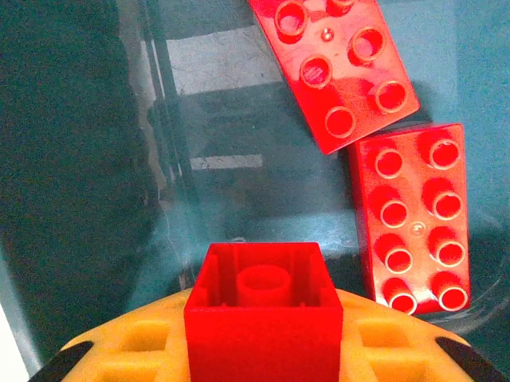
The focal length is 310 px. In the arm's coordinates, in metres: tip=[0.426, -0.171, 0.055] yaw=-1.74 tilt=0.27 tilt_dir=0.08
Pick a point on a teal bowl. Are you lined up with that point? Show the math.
Teal bowl: at (80, 175)
Going straight down, the gripper lands at: (268, 259)
Gap right in the image ≈ -0.050 m
Gap up in the image ≈ 0.040 m
Image right, in the arm's axes = (cos(yaw), sin(yaw)) = (cos(-1.74), sin(-1.74)) = (-0.168, -0.986)
Image up, in the arm's axes = (-sin(yaw), cos(yaw)) = (0.986, -0.168)
Move = gap right × image right + gap up × image up = -0.050 × (-0.168, -0.986) + 0.040 × (0.986, -0.168) = (0.048, 0.043) m
New position = tip + move = (0.426, -0.171) + (0.048, 0.043) = (0.474, -0.128) m
Distance to move = √(0.048² + 0.043²) = 0.064 m
Lined up (within 0.02 m)? 0.064 ≥ 0.02, so no
